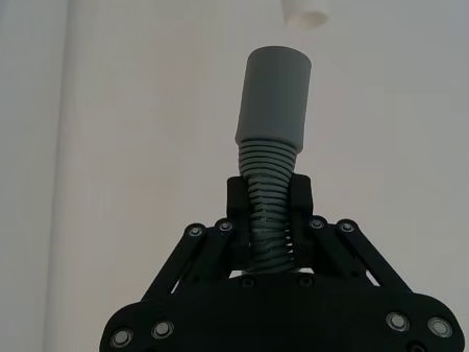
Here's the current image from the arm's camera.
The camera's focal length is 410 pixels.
Taking its longest dimension, the socket measures about 3.8cm.
The socket lies at roughly 16.3cm from the camera.
The socket has a width of 2.6cm.
